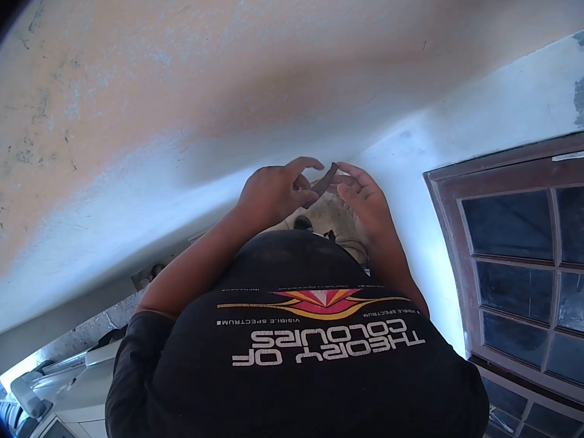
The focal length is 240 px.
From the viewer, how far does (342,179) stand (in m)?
0.385

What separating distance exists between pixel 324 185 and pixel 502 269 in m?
0.674

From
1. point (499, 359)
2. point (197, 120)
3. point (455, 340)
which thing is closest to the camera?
point (197, 120)

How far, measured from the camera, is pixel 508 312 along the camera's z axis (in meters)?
0.504

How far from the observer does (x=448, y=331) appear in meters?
0.840

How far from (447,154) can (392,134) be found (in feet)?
0.740

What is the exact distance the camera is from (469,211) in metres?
0.610

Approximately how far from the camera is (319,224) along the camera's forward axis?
1.385 m

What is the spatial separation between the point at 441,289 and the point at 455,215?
13.96 inches

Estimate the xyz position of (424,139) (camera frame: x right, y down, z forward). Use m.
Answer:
(0.414, -0.257, 0.636)

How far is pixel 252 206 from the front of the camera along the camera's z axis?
0.311m

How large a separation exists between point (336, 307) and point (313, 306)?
0.076 feet

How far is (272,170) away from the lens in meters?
0.324

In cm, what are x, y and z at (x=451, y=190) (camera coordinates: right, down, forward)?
(51.3, -10.0, 63.8)

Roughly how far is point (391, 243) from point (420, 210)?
589 mm

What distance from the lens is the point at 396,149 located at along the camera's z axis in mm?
797

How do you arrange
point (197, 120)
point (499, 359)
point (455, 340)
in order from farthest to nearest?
point (455, 340) → point (499, 359) → point (197, 120)

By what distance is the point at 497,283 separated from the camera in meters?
0.551

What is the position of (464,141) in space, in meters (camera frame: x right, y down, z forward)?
(0.470, -0.225, 0.502)

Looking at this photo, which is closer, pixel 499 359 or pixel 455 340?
pixel 499 359

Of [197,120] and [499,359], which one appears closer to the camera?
[197,120]

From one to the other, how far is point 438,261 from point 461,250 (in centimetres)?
13.0
